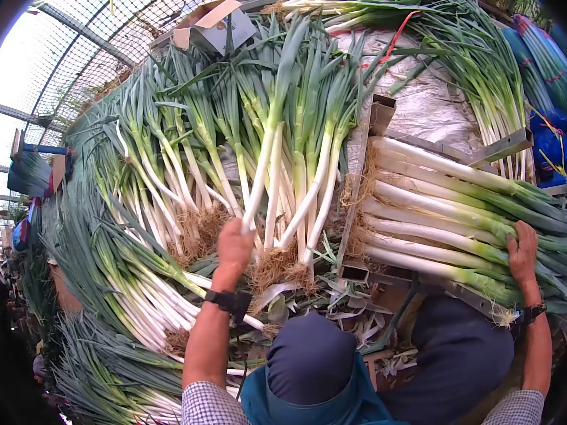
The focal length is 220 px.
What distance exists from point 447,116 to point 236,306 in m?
0.897

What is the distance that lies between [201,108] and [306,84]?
0.367 meters

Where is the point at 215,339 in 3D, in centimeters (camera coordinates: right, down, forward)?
(-11.6, 21.5, 31.3)

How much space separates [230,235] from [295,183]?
25.0 cm

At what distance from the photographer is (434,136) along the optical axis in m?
0.580

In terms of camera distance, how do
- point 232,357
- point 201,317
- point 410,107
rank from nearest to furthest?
point 201,317
point 410,107
point 232,357

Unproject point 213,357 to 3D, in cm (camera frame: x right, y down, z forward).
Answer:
(-11.8, 24.2, 29.3)

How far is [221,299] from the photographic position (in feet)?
1.228

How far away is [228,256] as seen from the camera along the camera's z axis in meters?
0.434

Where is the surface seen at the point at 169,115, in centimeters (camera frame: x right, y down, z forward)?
(-41.9, -35.8, 66.7)

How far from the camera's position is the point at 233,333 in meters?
0.641

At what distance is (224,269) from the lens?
408 millimetres

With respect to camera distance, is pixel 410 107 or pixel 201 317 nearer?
pixel 201 317

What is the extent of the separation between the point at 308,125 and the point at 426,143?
1.060 feet

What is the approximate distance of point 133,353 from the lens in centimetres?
59.9

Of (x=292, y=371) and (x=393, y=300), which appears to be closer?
(x=292, y=371)

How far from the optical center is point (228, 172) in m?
0.717

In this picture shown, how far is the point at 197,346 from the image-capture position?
11.79 inches

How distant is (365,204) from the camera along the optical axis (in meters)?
0.391

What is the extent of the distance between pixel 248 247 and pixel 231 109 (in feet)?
1.527

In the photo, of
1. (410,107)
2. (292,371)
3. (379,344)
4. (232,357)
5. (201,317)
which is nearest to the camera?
(292,371)

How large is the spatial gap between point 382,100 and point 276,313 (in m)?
0.568
